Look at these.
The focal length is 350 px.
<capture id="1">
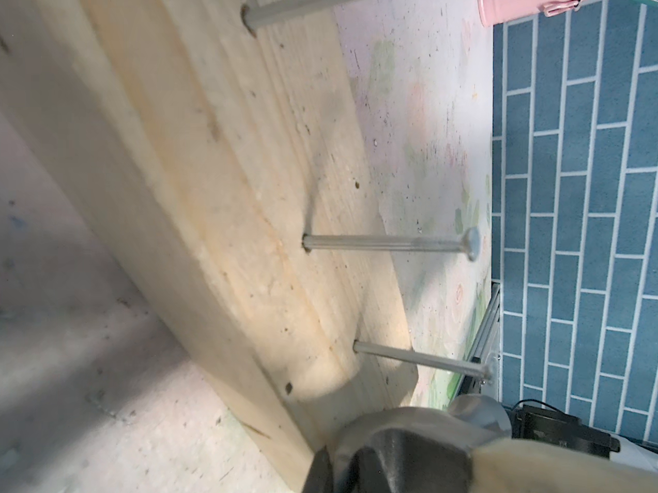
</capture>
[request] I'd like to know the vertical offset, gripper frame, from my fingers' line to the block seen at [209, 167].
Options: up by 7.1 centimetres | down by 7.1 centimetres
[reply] up by 7.1 centimetres
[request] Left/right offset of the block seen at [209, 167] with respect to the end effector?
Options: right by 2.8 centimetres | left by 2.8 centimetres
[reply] left by 2.8 centimetres
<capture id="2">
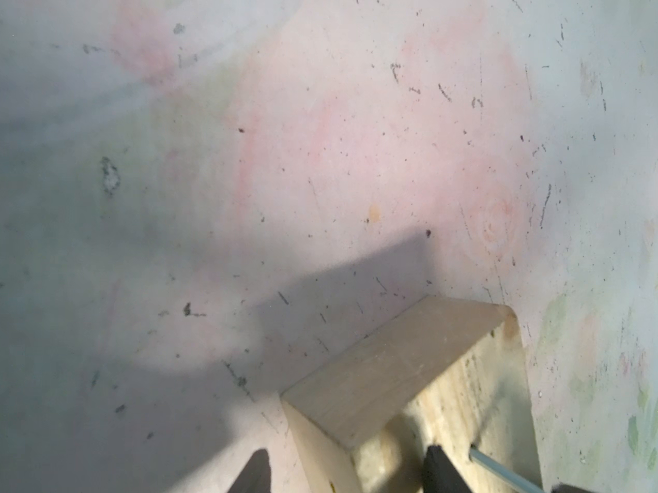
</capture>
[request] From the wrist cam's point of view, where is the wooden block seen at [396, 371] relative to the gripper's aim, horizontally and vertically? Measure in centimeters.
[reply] right by 1.6 centimetres, up by 1.2 centimetres
